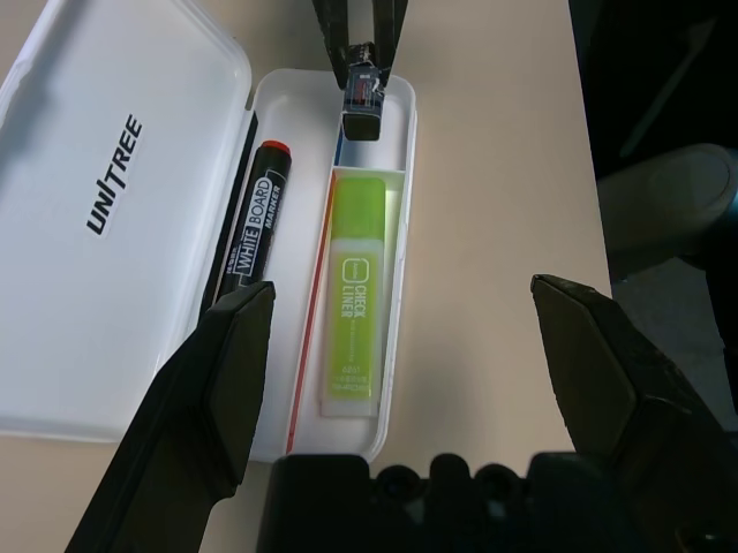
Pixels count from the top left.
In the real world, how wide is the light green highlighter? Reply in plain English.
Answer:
The width of the light green highlighter is 0.9in.
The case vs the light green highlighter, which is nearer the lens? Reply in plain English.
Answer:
Of the case and the light green highlighter, the shallower in depth is the case.
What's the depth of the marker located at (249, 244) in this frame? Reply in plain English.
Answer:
Measured from the camera, the marker located at (249, 244) is 8.0in away.
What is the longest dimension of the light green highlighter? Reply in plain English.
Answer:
The longest side of the light green highlighter is approximately 4.4in.
